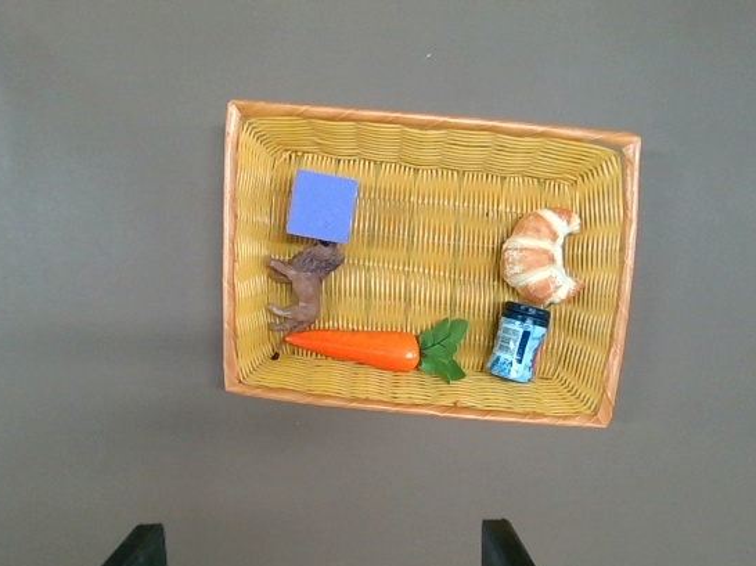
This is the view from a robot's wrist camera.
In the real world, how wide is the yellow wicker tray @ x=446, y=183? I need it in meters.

Approximately 0.393m

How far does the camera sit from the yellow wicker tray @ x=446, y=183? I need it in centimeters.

Approximately 56.4cm

